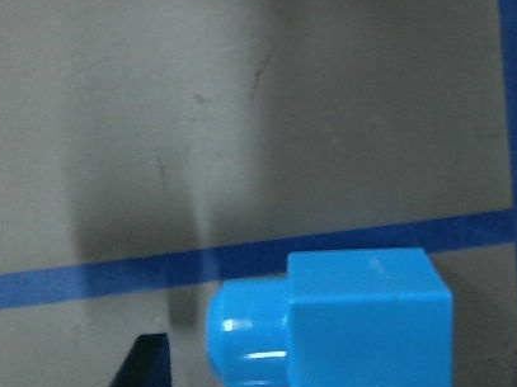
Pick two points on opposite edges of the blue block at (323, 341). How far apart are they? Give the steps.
Real span ~ 5.8 cm
Edge pixels: (207, 341), (450, 341)
Apparent span = 450 - 207 = 243 px
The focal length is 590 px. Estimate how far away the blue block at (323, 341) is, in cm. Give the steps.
Depth = focal length * real span / apparent span = 590 * 5.8 / 243 = 14.1 cm
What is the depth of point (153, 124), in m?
0.16
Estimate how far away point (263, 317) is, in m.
0.14
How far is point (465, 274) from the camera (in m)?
0.17
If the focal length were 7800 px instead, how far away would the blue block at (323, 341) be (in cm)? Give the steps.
Depth = focal length * real span / apparent span = 7800 * 5.8 / 243 = 186.2 cm
